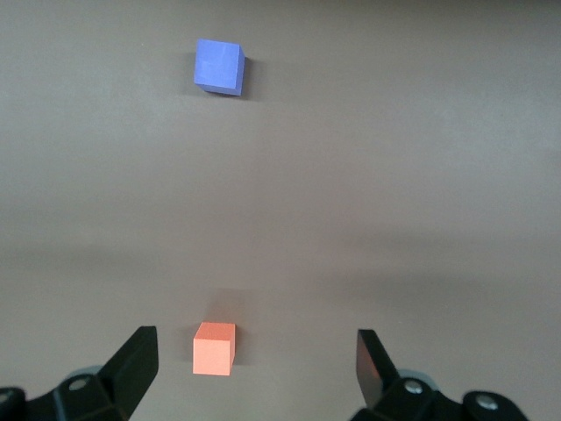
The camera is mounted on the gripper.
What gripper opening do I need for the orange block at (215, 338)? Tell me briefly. The orange block at (215, 338) has a width of 6.7 cm.
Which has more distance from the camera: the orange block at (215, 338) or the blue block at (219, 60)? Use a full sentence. Checking the blue block at (219, 60) against the orange block at (215, 338), the farther from the camera turns out to be the orange block.
